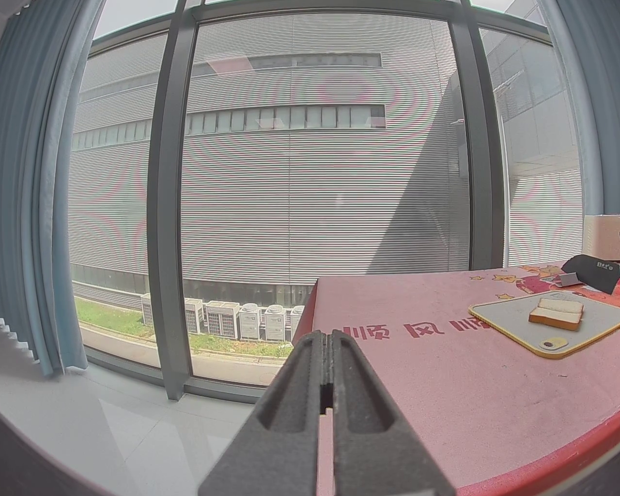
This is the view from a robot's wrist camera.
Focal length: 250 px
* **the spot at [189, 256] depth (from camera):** 116.6 cm
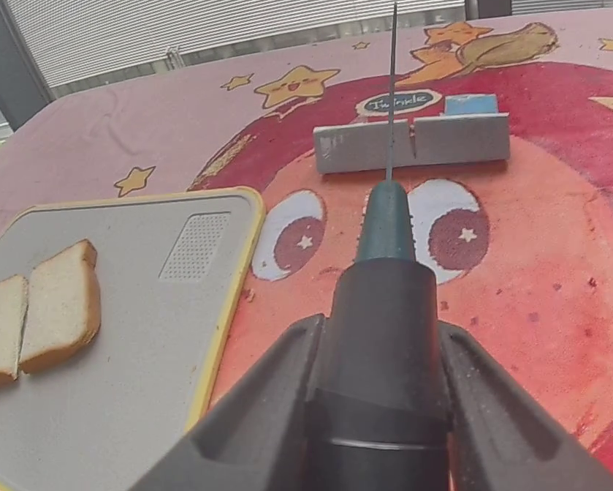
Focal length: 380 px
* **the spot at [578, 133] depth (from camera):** 18.6 cm
